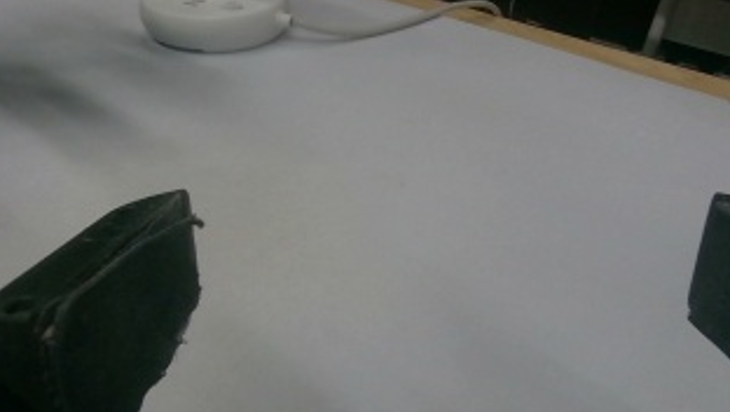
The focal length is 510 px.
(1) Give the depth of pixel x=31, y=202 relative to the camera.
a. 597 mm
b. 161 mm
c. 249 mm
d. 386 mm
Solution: c
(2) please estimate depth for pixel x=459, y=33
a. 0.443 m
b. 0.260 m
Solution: a
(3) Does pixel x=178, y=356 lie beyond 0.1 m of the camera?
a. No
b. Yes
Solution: b
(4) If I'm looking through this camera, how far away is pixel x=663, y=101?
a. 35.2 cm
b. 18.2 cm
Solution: a
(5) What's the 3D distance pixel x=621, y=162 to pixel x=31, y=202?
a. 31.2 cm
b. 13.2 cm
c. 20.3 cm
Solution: a
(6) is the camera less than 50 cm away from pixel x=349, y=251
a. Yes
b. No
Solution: a
